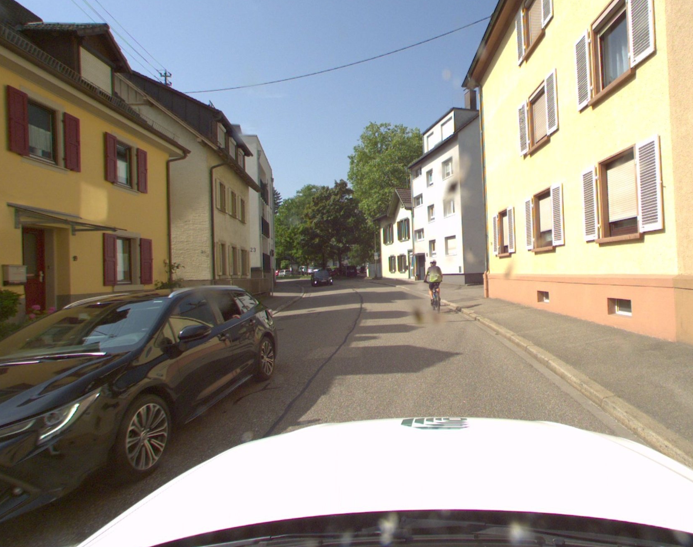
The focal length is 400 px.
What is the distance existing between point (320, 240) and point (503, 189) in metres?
45.0

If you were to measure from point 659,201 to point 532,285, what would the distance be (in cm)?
562

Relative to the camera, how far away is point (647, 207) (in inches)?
228

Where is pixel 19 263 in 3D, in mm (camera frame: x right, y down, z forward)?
(-6379, -212, 9685)

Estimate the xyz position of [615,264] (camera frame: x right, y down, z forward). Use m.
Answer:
(5.20, -0.16, 6.93)

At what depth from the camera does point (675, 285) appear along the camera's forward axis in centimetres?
522

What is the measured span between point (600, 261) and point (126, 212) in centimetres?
1263

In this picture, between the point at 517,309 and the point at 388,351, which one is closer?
the point at 388,351

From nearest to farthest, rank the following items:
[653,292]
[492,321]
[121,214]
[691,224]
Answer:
[691,224] → [653,292] → [492,321] → [121,214]

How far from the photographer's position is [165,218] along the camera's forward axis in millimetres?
15014

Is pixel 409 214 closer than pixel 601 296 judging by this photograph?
No

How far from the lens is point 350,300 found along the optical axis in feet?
66.3

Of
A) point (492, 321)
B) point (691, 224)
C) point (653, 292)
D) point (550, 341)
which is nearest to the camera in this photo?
point (691, 224)

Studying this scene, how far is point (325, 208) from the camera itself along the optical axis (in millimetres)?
54862

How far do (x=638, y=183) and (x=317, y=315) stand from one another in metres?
10.7

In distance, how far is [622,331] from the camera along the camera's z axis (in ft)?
21.2

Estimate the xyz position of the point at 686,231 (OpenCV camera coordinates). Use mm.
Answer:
(4980, -610, 5033)

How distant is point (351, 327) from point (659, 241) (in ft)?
24.1

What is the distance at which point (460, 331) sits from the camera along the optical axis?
9061 mm

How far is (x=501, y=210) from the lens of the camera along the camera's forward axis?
1395cm

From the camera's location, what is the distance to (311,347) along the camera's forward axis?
8.42 meters

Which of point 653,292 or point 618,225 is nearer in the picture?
point 653,292

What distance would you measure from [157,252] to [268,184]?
25.3 meters
